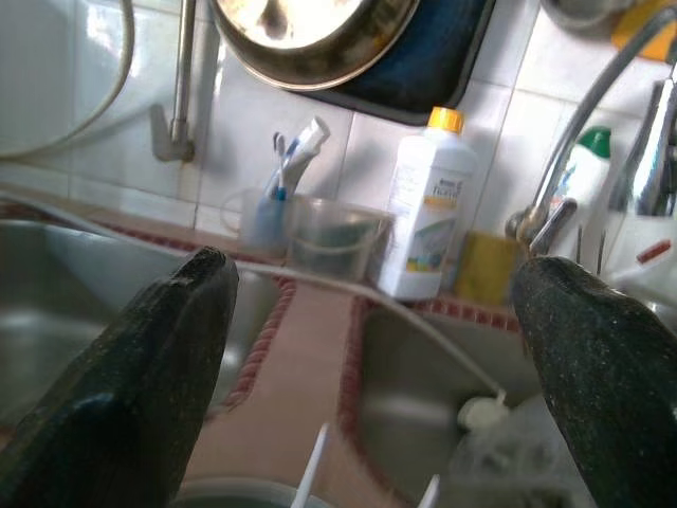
Say how far the tap @ x=541, y=205 is from point x=578, y=31. (in centimeters)
21.6 centimetres
Less than 86 centimetres from the camera: is that where the white bottle @ x=428, y=207 is?
Yes
Can you tell how far the tap @ x=541, y=205 is from the camera? (in centimeters)
54.1 centimetres
